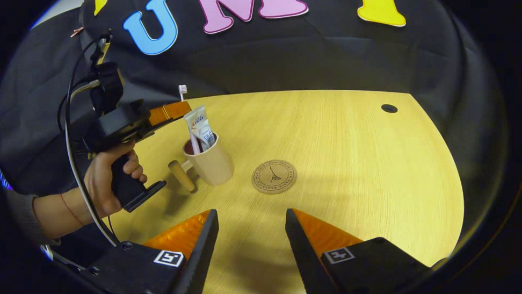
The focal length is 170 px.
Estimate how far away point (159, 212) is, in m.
0.299
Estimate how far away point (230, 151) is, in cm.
42.0
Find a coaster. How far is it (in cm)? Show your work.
Location: (274, 176)
Endpoints: (252, 177), (296, 177)
Apparent size = 296 - 252 = 44 px
Actual size ≈ 8.4 cm
Depth = focal length · actual size / apparent size = 170 · 8.4 / 44 = 32.5 cm
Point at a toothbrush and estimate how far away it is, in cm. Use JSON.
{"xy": [195, 142], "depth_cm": 30.2}
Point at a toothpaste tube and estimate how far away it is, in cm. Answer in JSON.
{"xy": [195, 117], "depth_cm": 29.4}
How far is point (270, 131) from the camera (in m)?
0.445
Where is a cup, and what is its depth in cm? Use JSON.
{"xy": [212, 164], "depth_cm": 30.8}
